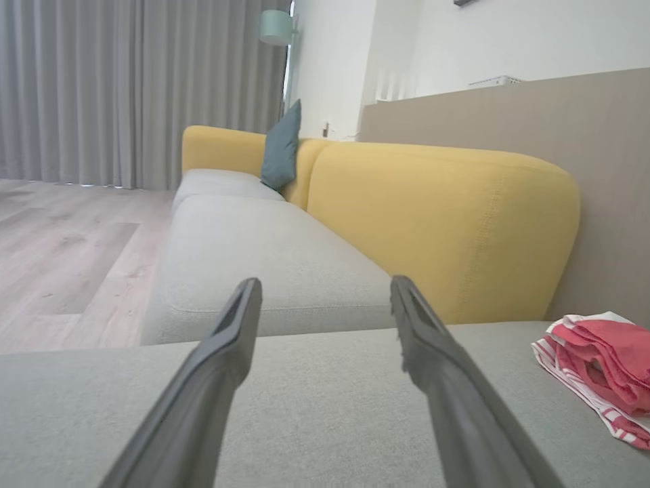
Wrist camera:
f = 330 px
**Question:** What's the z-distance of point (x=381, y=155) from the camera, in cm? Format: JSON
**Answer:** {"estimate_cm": 108}

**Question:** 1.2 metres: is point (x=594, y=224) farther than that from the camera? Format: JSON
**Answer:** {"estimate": false}

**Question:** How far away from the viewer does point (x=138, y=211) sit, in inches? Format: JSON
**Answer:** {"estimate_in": 97}

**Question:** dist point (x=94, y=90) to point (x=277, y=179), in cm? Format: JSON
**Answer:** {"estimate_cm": 232}

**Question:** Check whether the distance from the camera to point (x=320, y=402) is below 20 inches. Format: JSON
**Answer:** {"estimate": true}

